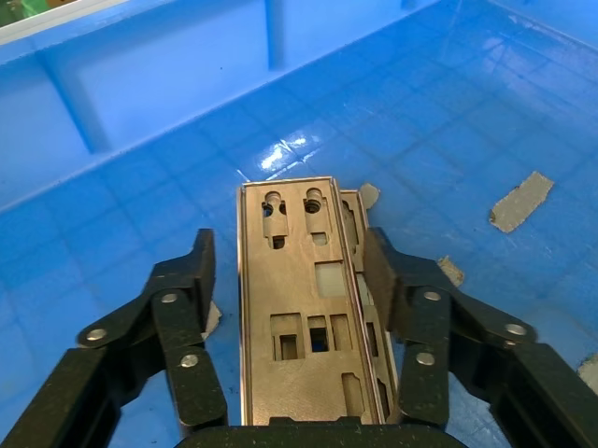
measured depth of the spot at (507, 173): 22.9cm
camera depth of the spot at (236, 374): 16.1cm
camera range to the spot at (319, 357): 14.7cm
